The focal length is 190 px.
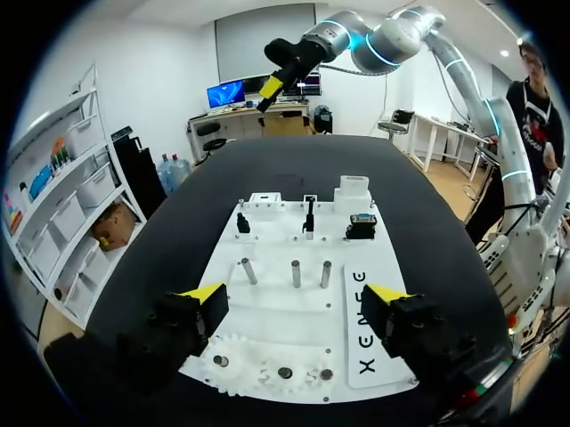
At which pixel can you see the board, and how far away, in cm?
(266, 306), 18.3 cm

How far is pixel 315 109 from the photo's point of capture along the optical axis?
2414mm

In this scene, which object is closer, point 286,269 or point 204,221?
point 286,269

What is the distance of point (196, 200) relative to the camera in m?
0.380

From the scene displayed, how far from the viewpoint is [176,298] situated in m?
0.070

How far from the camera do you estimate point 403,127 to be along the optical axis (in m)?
1.739

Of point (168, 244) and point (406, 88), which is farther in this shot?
point (406, 88)

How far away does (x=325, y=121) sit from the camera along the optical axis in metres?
2.397

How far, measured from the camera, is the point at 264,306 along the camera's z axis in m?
0.183

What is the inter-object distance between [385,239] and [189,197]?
416mm

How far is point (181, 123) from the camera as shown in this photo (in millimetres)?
1965

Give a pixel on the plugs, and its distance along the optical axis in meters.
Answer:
(310, 218), 0.243 meters

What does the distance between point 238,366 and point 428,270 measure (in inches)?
10.02

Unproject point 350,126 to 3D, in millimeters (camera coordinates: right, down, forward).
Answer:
(867, -1387, 2543)

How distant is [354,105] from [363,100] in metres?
0.182

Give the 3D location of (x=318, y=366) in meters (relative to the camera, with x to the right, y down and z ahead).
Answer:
(0.022, 0.134, 0.127)

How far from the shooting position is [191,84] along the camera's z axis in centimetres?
193.2

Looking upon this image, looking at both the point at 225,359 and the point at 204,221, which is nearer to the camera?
the point at 225,359

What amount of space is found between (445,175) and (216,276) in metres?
2.946
